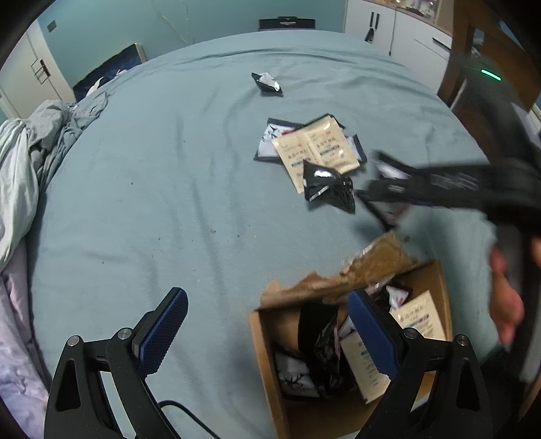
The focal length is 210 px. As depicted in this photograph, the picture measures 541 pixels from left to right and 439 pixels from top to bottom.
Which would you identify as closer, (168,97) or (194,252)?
(194,252)

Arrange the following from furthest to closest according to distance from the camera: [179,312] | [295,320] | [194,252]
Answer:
[194,252], [295,320], [179,312]

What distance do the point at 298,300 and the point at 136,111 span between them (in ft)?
1.679

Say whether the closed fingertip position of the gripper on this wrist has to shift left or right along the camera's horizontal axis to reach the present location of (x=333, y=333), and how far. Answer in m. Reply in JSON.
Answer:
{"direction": "right", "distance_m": 0.054}

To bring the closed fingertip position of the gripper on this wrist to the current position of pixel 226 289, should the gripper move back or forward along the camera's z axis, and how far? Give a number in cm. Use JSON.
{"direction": "forward", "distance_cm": 8.0}

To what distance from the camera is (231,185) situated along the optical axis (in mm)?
258

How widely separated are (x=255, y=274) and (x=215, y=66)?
1.724ft

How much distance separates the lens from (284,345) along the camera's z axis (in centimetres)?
19.0

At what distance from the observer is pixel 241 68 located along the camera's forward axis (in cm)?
39.1

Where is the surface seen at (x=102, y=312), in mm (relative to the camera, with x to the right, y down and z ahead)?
(-221, 110, 197)

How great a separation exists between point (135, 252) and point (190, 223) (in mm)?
86

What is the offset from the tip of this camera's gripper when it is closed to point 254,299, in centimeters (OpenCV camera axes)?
(-1.4, 3.7, 7.6)

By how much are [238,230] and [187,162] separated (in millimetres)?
136

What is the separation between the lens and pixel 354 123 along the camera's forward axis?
11.76 inches

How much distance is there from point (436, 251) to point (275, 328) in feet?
0.764

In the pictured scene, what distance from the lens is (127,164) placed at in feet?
0.940

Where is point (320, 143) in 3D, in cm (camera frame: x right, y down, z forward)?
(6.8, -11.4, 25.1)

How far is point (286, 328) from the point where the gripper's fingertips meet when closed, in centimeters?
9.4

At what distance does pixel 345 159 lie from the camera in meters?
0.246

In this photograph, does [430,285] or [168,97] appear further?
[168,97]

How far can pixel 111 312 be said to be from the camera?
0.198 metres

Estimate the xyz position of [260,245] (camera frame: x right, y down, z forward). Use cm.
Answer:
(-0.9, 1.7, 22.8)

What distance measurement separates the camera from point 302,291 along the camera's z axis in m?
0.135

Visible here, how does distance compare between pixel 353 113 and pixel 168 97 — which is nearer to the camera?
pixel 353 113

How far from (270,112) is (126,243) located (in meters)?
0.301

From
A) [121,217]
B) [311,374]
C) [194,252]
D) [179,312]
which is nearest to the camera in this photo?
[179,312]

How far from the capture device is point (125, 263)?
8.75 inches
